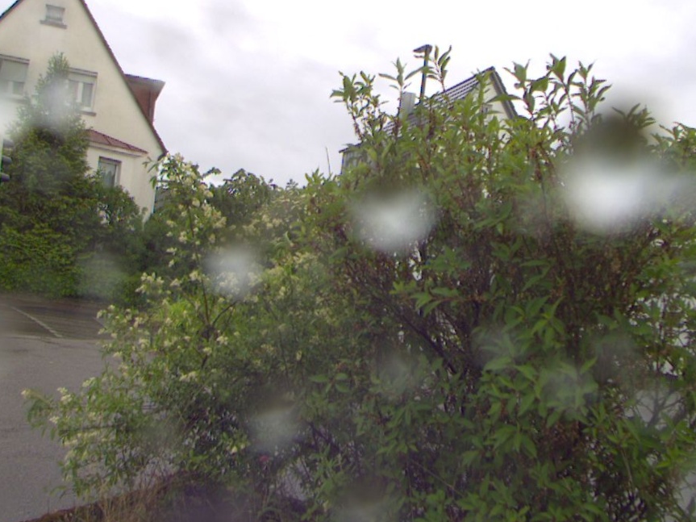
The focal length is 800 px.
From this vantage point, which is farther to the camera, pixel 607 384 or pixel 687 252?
pixel 607 384

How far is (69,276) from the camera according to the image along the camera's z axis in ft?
79.1

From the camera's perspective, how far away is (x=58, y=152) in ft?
80.5

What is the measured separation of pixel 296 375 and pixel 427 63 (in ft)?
4.46

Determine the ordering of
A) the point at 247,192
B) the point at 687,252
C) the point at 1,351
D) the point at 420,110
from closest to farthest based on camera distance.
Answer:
the point at 687,252
the point at 420,110
the point at 1,351
the point at 247,192

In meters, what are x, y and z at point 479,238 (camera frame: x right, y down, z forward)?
(0.38, -0.06, 2.32)

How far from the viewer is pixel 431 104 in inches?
100

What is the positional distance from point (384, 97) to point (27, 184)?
77.2 ft

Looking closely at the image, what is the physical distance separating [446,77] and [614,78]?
0.54 metres

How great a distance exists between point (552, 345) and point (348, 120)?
105 centimetres

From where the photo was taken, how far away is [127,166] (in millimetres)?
27738

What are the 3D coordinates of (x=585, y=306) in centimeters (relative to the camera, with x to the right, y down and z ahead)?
(61, 12, 210)

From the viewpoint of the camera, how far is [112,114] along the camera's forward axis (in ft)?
90.7

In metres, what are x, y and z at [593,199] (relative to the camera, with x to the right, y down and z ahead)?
(0.61, -0.15, 2.04)

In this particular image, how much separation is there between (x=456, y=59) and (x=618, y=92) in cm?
50

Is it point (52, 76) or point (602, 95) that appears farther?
point (52, 76)

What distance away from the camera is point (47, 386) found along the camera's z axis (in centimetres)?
752

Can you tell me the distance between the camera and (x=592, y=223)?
81.6 inches

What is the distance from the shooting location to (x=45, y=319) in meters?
19.3

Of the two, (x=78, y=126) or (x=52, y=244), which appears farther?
(x=78, y=126)

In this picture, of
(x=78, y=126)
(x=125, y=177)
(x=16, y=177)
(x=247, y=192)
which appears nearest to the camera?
(x=16, y=177)

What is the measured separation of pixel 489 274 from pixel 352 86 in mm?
724

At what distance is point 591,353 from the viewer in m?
2.09
